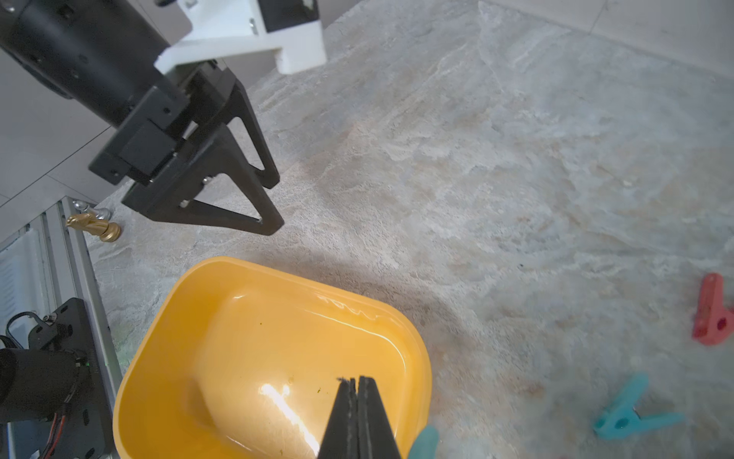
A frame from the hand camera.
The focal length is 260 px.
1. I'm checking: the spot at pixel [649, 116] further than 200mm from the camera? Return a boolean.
true
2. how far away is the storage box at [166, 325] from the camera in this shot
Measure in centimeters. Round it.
It's about 24cm away.
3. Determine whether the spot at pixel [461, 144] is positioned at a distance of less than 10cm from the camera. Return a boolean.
false
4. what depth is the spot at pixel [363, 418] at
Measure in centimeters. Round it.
Close to 7cm.
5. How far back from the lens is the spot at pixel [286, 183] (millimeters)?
368mm or so.
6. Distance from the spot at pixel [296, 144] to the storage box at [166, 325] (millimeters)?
Roughly 275mm.
